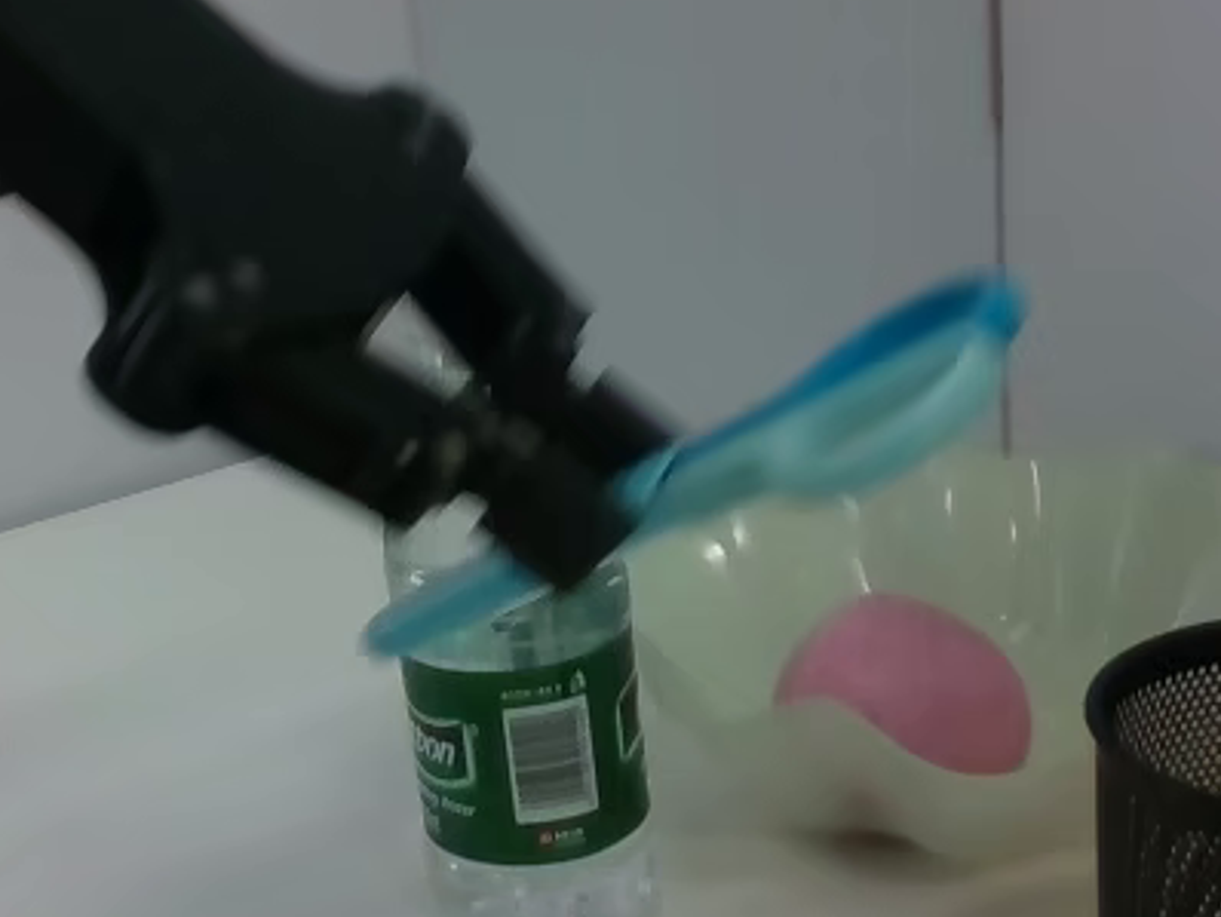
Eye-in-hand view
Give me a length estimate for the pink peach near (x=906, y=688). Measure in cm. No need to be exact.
6 centimeters

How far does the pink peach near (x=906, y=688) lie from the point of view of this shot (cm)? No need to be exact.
48 centimeters

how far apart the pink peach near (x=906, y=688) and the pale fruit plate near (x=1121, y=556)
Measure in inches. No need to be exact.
5 inches

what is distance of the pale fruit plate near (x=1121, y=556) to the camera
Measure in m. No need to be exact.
0.57 meters

